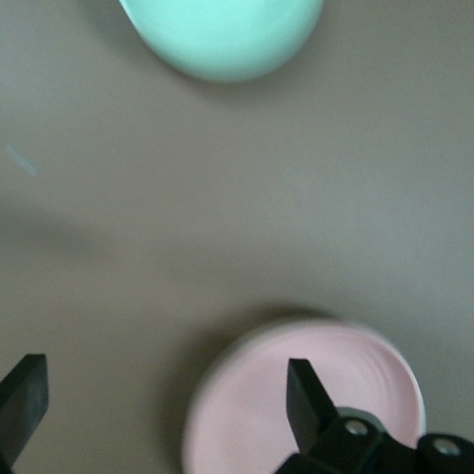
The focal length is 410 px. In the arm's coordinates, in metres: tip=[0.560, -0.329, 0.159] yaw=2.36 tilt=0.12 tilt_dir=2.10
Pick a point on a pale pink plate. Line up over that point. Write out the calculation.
Pale pink plate: at (238, 432)
Going straight down, the gripper lands at: (157, 280)
Error right in the picture ≈ 0.059 m
Error up in the picture ≈ -0.119 m
Picture right, in the arm's axes = (cos(yaw), sin(yaw)) = (cos(2.36), sin(2.36)) = (-0.710, 0.704)
Picture up, in the arm's axes = (-sin(yaw), cos(yaw)) = (-0.704, -0.710)
Move = error right · picture right + error up · picture up = 0.059 · (-0.710, 0.704) + (-0.119) · (-0.704, -0.710) = (0.042, 0.126) m
Target = tip + move = (0.560, -0.329) + (0.042, 0.126) = (0.602, -0.203) m
Distance to move = √(0.042² + 0.126²) = 0.133 m
Lined up to begin with (within 0.02 m)? 0.133 ≥ 0.02, so no
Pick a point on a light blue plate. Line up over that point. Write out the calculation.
Light blue plate: at (226, 24)
Going straight down, the gripper lands at: (157, 280)
Error right in the picture ≈ 0.054 m
Error up in the picture ≈ 0.187 m
Picture right, in the arm's axes = (cos(yaw), sin(yaw)) = (cos(2.36), sin(2.36)) = (-0.710, 0.704)
Picture up, in the arm's axes = (-sin(yaw), cos(yaw)) = (-0.704, -0.710)
Move = error right · picture right + error up · picture up = 0.054 · (-0.710, 0.704) + 0.187 · (-0.704, -0.710) = (-0.170, -0.095) m
Target = tip + move = (0.560, -0.329) + (-0.170, -0.095) = (0.390, -0.424) m
Distance to move = √((-0.170)² + (-0.095)²) = 0.195 m
Lined up to begin with (within 0.02 m)? 0.195 ≥ 0.02, so no
